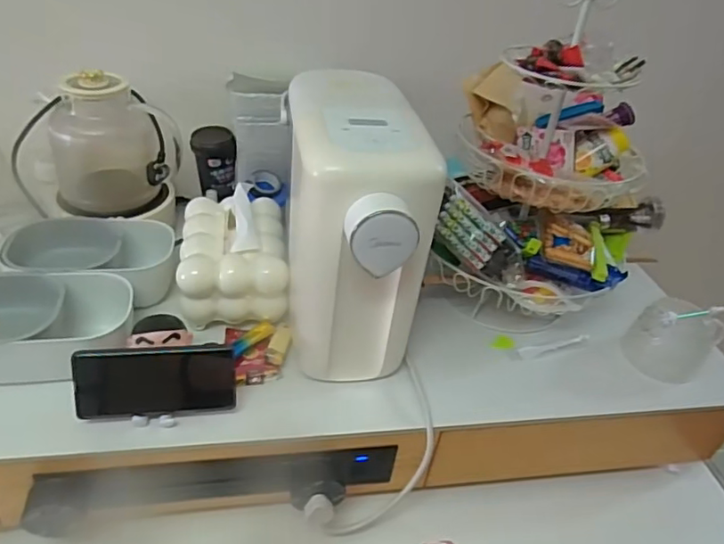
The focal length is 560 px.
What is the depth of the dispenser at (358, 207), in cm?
65.2
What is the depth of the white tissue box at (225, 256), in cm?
75.8
